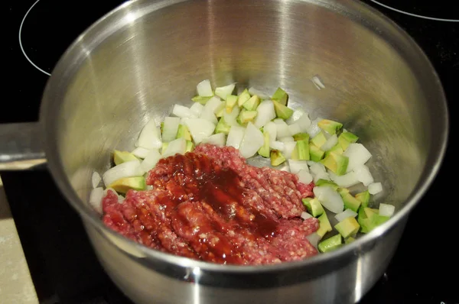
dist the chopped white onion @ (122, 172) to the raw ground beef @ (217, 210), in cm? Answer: 6.6
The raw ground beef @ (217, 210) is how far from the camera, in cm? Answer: 44.3
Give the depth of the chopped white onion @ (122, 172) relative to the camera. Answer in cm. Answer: 47.5
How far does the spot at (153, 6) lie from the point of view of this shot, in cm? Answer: 46.5
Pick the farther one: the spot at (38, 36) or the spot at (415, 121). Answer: spot at (38, 36)
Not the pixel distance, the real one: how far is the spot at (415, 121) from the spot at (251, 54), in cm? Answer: 11.5
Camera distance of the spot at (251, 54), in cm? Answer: 50.5
